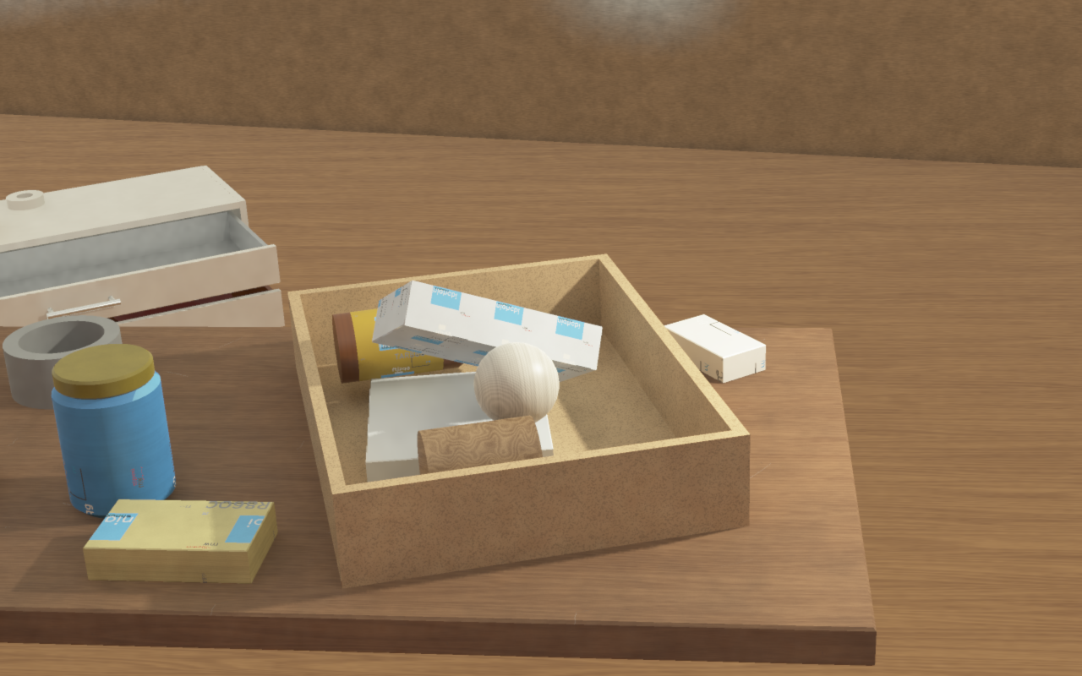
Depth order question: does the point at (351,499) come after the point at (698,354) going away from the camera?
Nope

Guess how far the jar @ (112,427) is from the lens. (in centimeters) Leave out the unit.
119

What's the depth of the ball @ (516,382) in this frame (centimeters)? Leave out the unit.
121

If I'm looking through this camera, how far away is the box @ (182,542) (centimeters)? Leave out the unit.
113

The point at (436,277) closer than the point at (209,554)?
Nope

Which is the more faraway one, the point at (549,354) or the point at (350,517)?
point at (549,354)

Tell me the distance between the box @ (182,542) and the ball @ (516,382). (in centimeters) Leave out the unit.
27

